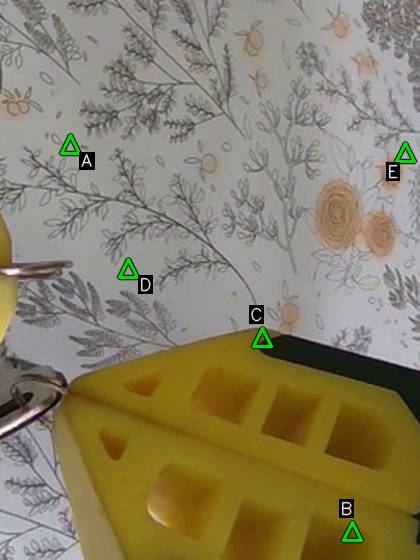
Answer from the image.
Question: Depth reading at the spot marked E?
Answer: It's about 41 cm away.

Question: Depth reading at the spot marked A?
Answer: I'd estimate 27 cm.

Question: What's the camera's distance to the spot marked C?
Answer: That's 12 cm.

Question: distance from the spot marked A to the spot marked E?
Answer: Around 23 cm, point to point.

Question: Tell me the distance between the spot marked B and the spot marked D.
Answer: Just about 20 cm.

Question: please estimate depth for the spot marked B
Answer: 10 cm from the camera.

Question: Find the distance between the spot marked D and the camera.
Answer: Approximately 29 cm.

